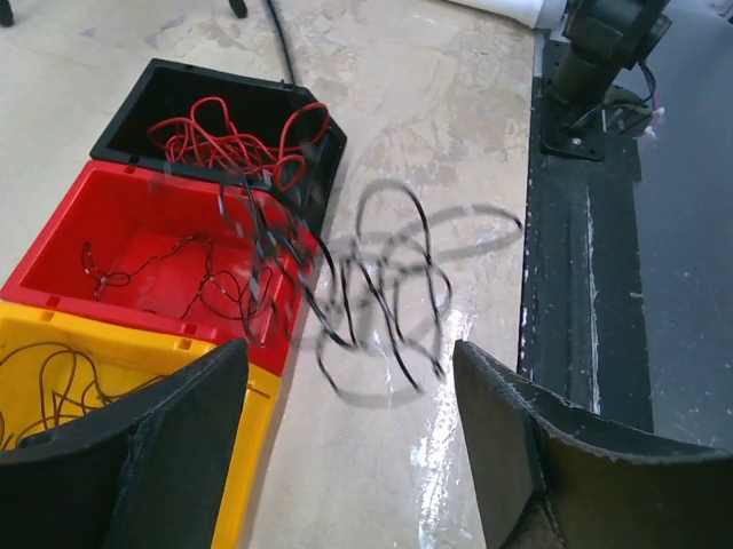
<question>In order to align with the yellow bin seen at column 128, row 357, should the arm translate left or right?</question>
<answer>Left</answer>
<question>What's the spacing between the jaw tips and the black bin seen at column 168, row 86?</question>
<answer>Around 36.3 cm</answer>
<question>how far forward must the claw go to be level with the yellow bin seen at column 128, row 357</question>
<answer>Around 8.3 cm</answer>
